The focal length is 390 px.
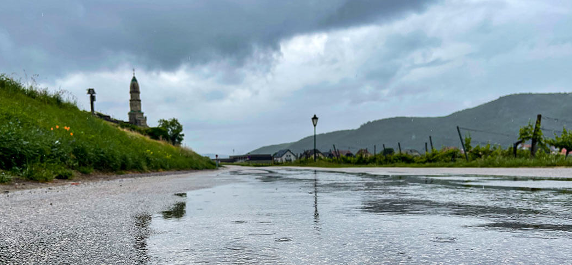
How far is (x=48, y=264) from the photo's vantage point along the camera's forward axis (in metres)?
1.77

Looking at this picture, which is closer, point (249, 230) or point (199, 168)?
point (249, 230)

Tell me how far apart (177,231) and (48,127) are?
11.4m

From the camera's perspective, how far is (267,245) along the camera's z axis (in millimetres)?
2133

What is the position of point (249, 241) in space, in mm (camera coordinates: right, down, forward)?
(-207, 627, 2243)

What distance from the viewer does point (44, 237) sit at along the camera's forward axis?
2.41 meters

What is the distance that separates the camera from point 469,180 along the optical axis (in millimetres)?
8034

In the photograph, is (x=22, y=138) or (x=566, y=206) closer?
(x=566, y=206)

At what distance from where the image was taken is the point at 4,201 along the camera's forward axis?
4.57 meters

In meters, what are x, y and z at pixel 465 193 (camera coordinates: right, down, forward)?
(2.39, 0.80, 5.16)

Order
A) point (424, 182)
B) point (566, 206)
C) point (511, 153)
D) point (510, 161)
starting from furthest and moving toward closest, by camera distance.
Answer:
point (511, 153)
point (510, 161)
point (424, 182)
point (566, 206)

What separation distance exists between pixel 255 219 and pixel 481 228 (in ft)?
5.38

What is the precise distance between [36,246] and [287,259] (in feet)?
4.64

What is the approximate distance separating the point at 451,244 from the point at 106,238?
78.3 inches

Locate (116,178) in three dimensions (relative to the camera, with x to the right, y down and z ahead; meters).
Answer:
(-4.66, 1.26, 10.79)

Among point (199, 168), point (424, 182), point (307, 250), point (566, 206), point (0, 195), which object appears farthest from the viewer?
point (199, 168)

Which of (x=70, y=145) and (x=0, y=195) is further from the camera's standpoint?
(x=70, y=145)

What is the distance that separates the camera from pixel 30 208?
3841 millimetres

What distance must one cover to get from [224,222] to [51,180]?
6.70 m

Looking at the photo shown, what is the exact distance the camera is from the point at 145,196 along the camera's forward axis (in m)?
5.21

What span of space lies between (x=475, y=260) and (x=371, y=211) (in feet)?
5.92

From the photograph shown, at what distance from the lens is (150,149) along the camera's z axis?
2028 centimetres

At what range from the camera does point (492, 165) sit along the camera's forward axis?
16667mm
